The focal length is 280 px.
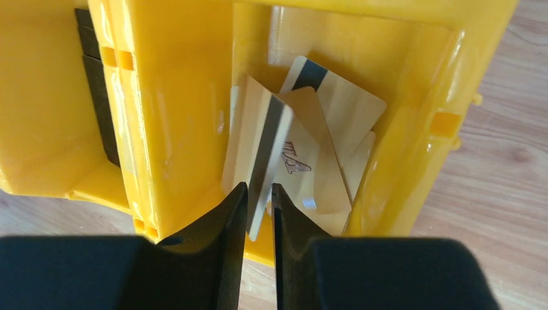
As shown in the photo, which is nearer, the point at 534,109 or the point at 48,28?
the point at 534,109

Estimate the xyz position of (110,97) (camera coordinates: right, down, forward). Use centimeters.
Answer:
(-6.8, -2.4, 11.6)

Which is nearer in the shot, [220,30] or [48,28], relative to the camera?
[220,30]

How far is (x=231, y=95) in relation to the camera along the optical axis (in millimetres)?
178

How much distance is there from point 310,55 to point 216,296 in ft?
0.43

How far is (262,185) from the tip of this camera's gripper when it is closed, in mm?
3

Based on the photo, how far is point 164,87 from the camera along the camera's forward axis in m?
0.12

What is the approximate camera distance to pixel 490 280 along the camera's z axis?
0.18 m

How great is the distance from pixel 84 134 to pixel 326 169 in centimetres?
19.3

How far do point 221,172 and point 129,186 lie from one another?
6.6 centimetres

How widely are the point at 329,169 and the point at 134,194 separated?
10.9 cm

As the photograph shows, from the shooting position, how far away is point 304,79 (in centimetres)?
15.1

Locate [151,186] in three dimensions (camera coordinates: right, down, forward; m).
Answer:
(-0.057, 0.016, 0.133)

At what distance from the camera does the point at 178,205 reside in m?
0.15

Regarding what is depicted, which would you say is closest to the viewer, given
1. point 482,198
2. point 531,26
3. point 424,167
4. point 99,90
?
point 424,167

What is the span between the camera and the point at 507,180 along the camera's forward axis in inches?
5.98

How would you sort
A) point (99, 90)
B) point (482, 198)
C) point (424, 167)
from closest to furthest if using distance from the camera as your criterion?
point (424, 167), point (482, 198), point (99, 90)

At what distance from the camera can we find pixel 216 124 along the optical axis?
6.68 inches

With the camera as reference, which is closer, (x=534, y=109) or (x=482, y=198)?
(x=534, y=109)

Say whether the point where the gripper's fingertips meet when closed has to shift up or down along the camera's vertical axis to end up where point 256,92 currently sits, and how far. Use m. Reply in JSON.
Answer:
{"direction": "up", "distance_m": 0.053}

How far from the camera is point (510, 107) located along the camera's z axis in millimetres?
137

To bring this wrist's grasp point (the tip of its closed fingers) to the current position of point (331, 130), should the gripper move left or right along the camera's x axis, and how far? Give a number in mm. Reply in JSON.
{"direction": "right", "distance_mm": 40}

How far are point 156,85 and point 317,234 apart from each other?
87 mm

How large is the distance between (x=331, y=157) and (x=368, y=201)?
0.03 metres

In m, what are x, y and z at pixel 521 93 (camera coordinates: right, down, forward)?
(0.120, -0.029, 0.133)

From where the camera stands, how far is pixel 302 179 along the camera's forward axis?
182 millimetres

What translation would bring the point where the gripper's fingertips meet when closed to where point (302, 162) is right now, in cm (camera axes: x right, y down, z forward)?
(2.5, -1.4, 2.3)
